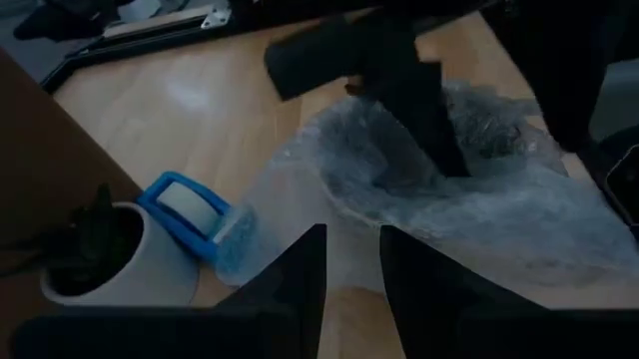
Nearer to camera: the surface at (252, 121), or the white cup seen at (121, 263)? The white cup seen at (121, 263).
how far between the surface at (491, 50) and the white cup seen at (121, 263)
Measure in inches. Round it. 17 in.
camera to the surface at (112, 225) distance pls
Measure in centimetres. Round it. 22 cm.
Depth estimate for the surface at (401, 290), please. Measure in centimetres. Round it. 8 cm.
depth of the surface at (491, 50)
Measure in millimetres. 391 mm.
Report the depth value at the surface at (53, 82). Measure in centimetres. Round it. 59 cm.
